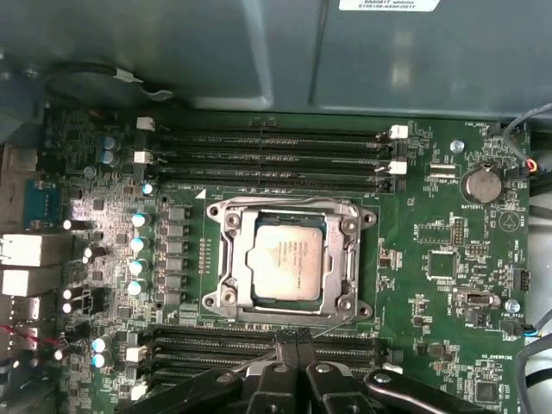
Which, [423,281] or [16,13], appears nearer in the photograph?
[16,13]

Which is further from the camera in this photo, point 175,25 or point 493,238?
point 493,238

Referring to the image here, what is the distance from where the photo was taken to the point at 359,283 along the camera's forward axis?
207mm

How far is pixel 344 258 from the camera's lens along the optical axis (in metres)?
0.201

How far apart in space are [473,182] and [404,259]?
61 millimetres

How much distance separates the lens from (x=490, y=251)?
204 millimetres

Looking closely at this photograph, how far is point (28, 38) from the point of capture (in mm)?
139

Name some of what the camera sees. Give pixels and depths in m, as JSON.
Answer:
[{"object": "cpu", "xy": [291, 261], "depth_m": 0.201}, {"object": "motherboard", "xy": [448, 216], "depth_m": 0.206}]

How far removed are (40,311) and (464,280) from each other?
0.254 m

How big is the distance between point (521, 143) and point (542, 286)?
0.092 m

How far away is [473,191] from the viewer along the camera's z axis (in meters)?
0.199

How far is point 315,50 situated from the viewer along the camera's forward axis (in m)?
0.137

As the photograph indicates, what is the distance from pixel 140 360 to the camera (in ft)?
0.639

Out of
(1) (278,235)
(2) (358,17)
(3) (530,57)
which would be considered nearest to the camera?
(2) (358,17)

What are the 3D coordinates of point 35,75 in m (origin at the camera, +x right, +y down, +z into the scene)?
(-0.117, -0.066, 0.166)

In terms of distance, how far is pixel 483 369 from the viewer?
0.202m

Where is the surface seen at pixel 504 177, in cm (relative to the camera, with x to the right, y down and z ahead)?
(13.9, -2.0, 20.5)

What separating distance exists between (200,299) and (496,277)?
0.179m
